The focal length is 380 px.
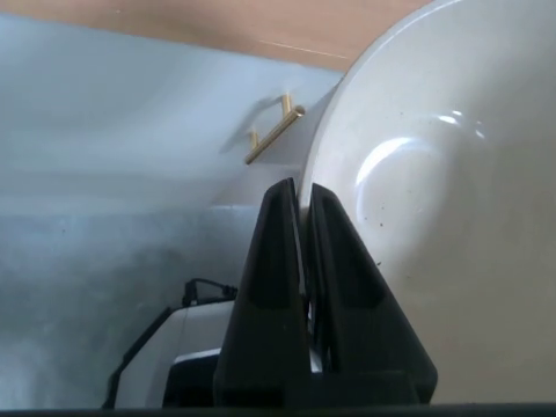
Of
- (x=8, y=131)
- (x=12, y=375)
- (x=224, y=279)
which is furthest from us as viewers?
(x=224, y=279)

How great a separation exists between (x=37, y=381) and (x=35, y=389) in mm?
16

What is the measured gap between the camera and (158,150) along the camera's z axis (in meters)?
0.469

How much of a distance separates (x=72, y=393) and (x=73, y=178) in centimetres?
51.5

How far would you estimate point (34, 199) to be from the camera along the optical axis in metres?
0.645

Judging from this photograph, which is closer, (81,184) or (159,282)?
(81,184)

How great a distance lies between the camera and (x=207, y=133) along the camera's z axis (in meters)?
0.438

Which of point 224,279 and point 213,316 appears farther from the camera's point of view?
point 224,279

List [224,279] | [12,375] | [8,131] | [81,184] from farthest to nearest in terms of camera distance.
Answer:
[224,279] > [12,375] > [81,184] > [8,131]

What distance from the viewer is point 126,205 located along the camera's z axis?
748 millimetres

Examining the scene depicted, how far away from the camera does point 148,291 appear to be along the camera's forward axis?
2.934 feet

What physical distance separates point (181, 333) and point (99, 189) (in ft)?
0.945

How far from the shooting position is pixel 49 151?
436 millimetres

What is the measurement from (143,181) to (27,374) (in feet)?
1.692

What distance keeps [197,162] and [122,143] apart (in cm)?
12.6

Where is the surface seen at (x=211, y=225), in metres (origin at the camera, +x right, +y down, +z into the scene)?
(-0.175, 0.044, 0.995)

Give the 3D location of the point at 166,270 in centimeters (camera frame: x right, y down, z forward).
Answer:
(-27.4, 15.2, 92.2)

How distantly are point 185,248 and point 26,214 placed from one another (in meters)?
0.355

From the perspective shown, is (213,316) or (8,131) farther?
(213,316)

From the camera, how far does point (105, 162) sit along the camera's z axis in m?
0.499

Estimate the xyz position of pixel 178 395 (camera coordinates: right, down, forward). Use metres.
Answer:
(-0.173, 0.327, 0.652)

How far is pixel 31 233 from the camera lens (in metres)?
0.812

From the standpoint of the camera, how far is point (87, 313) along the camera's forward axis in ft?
2.719
